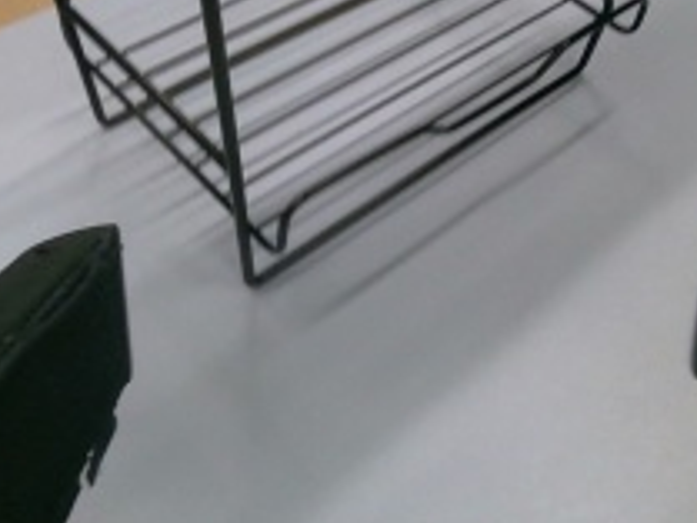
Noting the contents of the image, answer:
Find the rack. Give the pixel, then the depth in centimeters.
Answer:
(345, 71), 33.3 centimeters

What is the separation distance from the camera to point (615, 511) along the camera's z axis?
0.734 ft

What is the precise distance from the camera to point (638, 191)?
11.83 inches

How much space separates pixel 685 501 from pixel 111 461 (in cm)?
17.6

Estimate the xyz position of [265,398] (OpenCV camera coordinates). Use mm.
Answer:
(-27, 44, 238)

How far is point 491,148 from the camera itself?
31.0 centimetres

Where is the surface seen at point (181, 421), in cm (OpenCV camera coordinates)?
(-5.3, 5.1, 23.2)

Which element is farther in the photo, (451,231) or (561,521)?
(451,231)

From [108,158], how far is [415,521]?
0.184m

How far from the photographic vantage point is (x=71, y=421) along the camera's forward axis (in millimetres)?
79

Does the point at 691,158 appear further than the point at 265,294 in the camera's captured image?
Yes

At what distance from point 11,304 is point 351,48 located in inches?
11.48

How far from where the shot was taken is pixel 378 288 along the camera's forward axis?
0.265 metres

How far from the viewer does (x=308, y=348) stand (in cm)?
24.9

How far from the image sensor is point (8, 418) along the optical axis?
0.066 meters

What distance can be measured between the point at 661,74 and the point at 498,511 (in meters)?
0.231

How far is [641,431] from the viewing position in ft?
0.785
